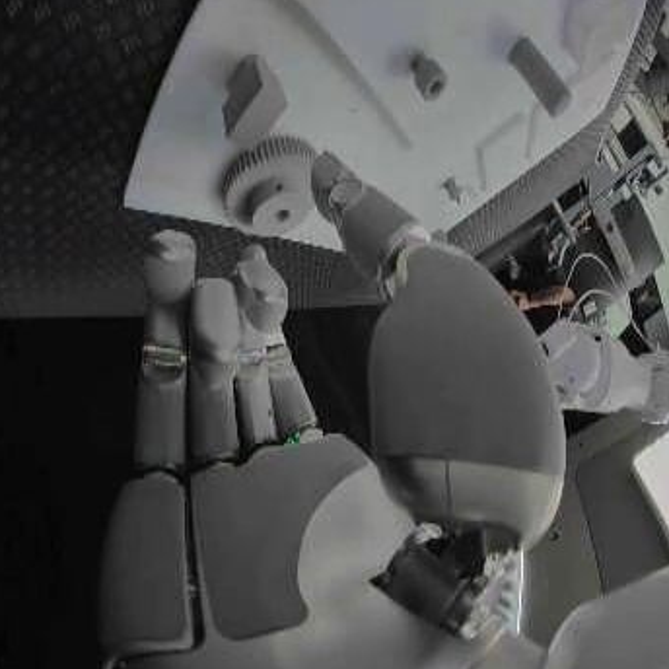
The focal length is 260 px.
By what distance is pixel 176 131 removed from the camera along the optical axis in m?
0.090

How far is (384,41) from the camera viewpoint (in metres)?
0.080

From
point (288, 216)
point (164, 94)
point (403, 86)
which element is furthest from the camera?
point (288, 216)

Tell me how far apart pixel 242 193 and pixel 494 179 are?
286 mm

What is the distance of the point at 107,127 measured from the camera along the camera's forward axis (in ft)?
0.237

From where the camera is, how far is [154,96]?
0.074 meters

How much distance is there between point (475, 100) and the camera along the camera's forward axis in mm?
130

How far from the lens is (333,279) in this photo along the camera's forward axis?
36.2cm

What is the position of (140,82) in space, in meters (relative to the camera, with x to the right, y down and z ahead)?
(-0.077, -0.077, 0.066)

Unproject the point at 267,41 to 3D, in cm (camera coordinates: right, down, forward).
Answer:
(-2.5, -8.9, 7.3)

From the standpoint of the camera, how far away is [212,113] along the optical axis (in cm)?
9.1

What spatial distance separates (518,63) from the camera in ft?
0.303

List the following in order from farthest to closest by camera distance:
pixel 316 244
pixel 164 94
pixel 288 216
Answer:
pixel 316 244 > pixel 288 216 > pixel 164 94

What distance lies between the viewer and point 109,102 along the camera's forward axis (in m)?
0.064

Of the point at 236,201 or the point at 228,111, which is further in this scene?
the point at 236,201

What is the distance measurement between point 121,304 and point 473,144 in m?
0.335

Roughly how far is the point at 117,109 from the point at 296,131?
8.8 cm

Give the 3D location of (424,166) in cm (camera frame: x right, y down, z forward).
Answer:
(7.6, -10.9, 19.2)

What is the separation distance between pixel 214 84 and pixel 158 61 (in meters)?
0.025

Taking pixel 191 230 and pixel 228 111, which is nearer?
pixel 228 111

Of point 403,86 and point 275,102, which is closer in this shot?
point 275,102

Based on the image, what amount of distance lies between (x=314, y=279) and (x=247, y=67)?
25.8cm

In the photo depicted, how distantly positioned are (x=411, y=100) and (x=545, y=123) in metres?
0.202
